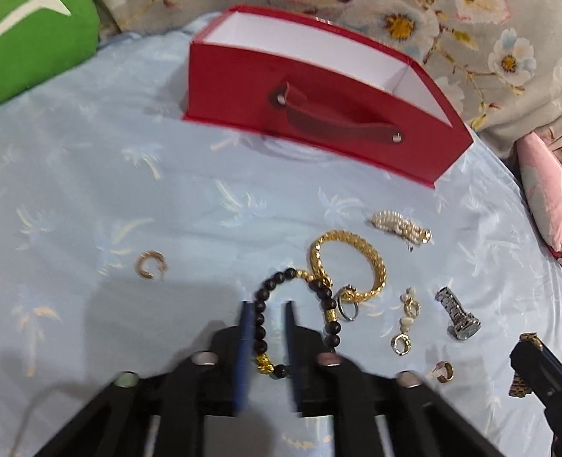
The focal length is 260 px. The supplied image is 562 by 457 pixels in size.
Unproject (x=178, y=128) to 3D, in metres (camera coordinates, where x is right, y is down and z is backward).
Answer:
(-0.102, -0.102, -0.237)

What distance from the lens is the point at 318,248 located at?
18.8 cm

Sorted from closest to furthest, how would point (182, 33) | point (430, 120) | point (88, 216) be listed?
point (88, 216) → point (430, 120) → point (182, 33)

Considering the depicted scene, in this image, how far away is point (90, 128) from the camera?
207mm

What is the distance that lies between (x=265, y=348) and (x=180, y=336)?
0.047 meters

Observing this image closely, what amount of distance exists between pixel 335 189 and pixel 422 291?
121mm

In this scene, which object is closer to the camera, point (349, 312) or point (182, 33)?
point (349, 312)

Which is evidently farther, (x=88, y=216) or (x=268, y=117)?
(x=268, y=117)

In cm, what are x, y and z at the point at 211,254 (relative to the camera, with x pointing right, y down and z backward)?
(-4.4, 1.6, -16.3)

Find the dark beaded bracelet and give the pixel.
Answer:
(297,317)

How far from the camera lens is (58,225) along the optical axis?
0.138 meters

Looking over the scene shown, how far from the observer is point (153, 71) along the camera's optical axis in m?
0.305

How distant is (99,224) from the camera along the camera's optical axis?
15.0cm

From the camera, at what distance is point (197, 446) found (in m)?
0.043

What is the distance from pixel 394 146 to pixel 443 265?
0.139 m

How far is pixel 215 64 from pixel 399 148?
0.700 feet

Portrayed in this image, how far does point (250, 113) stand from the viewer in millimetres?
249

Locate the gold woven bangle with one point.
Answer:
(352, 262)

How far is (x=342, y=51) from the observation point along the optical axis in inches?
14.86
